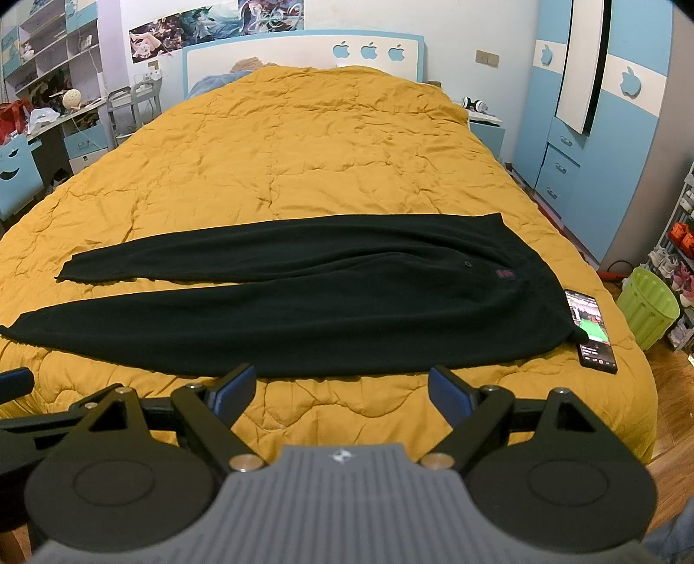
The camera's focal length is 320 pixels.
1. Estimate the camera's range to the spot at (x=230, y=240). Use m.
0.565
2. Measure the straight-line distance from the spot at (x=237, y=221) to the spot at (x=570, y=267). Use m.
0.704
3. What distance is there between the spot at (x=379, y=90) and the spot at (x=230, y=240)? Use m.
1.336
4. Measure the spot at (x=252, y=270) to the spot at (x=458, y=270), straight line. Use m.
0.330
